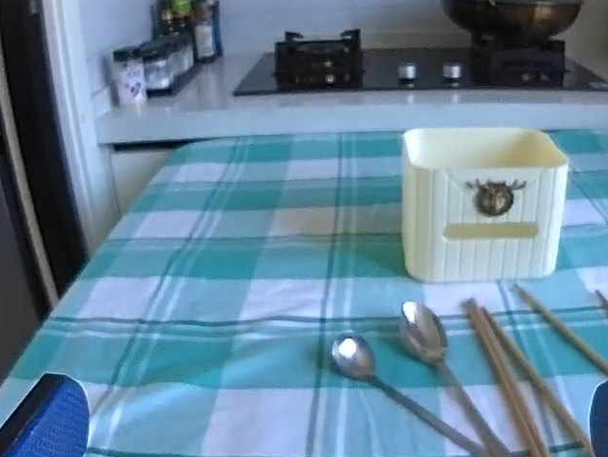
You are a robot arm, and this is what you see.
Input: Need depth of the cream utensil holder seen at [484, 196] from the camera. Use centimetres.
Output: 55.7 cm
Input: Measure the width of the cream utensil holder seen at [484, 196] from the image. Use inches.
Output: 6.3 in
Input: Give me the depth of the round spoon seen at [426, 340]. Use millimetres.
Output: 495 mm
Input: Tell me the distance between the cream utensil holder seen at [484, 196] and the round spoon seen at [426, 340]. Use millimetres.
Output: 153 mm
